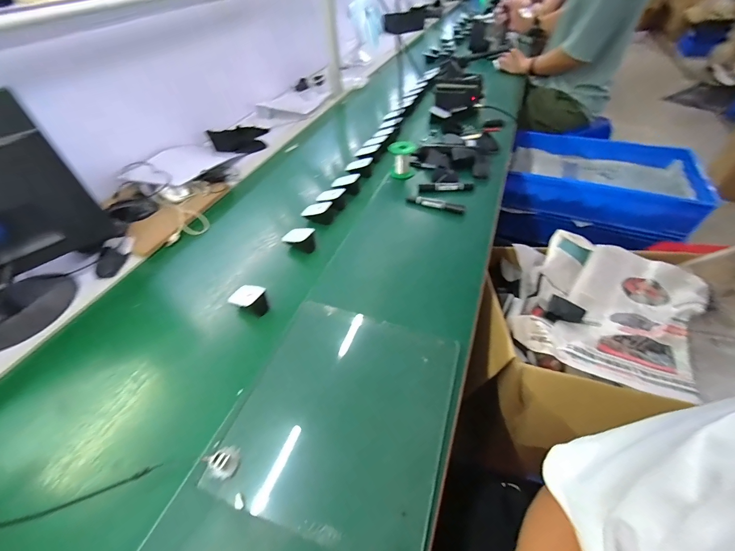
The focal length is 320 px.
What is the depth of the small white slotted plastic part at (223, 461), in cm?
39.9
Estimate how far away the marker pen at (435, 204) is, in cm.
76.7
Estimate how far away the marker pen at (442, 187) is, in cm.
81.1
